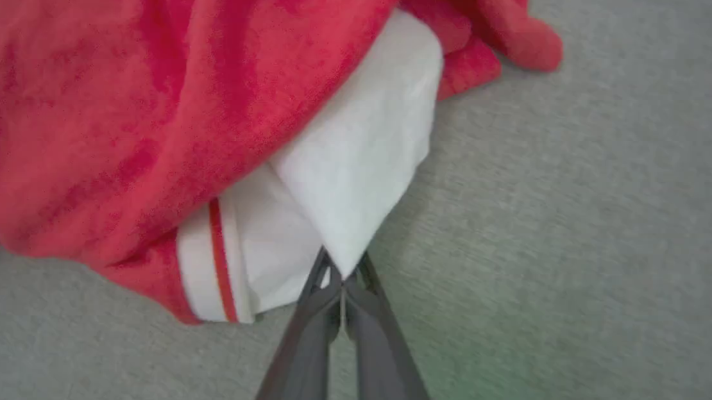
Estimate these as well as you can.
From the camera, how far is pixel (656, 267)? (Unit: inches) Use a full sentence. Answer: From the viewpoint of this photo, pixel (656, 267) is 4.6 in away.
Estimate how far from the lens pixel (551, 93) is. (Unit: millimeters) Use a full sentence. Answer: In camera coordinates, pixel (551, 93) has a depth of 135 mm.
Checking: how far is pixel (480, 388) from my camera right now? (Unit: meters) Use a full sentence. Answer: Looking through the camera, pixel (480, 388) is about 0.108 m away.
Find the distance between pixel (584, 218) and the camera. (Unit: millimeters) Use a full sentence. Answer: Pixel (584, 218) sits 121 mm from the camera.
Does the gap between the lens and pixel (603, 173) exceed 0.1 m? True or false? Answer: True
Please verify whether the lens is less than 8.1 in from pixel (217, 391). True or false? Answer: True
